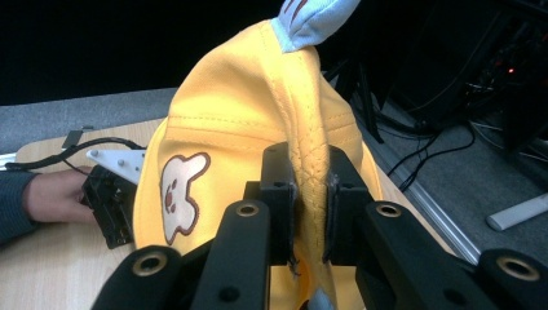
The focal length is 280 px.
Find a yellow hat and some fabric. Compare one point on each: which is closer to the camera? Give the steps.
Yellow hat: pixel (256, 100), depth: about 12.4 cm
Fabric: pixel (16, 224), depth: about 32.9 cm
Depths: 12.4 < 32.9
Closer: yellow hat
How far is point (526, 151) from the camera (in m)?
1.57
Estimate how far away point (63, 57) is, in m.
1.18
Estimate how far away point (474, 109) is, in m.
1.64
